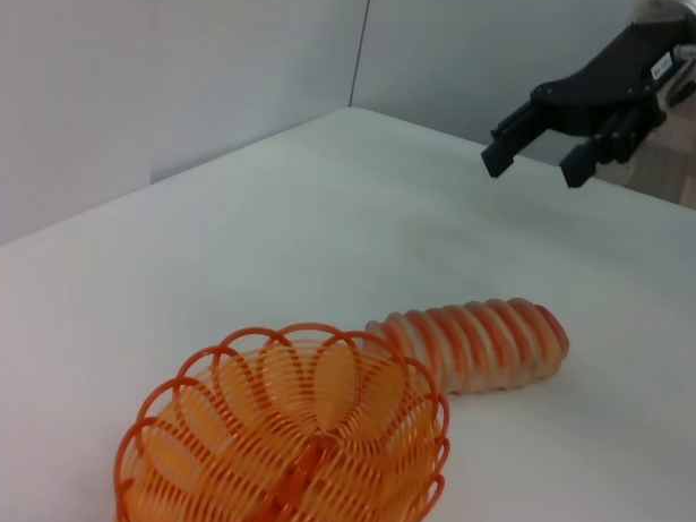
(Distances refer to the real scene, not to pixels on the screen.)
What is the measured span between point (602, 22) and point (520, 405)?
1.774 feet

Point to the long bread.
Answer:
[478, 342]

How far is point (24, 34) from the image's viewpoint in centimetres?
43.0

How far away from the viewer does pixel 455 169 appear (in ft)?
2.466

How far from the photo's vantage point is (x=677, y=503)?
1.202 feet

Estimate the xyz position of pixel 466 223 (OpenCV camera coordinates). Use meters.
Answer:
(0.109, -0.034, 0.633)

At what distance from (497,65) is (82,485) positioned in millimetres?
686

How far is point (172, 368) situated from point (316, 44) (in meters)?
0.478

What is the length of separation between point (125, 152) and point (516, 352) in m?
0.342

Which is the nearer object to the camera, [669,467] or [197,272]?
[669,467]

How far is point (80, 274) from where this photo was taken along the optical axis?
46.2 centimetres

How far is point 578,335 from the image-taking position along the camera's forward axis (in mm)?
495

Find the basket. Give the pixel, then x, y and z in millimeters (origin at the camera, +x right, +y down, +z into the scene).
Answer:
(291, 439), at (-28, 90, 346)

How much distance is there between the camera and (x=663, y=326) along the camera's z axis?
525mm

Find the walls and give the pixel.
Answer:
(162, 65)

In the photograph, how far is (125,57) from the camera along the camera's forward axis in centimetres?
51.3

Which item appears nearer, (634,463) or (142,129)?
(634,463)

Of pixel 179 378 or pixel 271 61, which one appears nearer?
pixel 179 378

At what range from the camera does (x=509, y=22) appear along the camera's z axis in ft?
2.644

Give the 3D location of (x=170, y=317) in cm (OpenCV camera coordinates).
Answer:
(-11.2, 3.6, 43.6)
